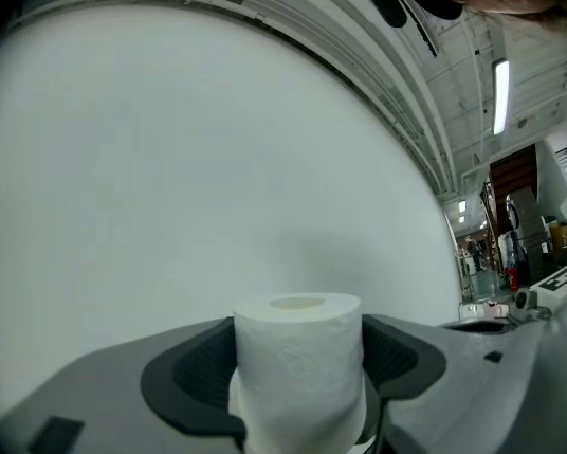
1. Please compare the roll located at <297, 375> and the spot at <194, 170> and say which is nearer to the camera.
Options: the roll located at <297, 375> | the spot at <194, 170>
the roll located at <297, 375>
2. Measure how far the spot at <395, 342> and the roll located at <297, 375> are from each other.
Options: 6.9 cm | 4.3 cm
4.3 cm
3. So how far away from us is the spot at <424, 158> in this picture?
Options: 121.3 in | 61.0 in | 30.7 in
61.0 in
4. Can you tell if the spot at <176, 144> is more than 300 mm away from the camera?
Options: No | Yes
No
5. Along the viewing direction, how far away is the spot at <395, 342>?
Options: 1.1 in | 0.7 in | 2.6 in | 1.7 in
1.7 in
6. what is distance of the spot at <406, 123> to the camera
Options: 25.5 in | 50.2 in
50.2 in
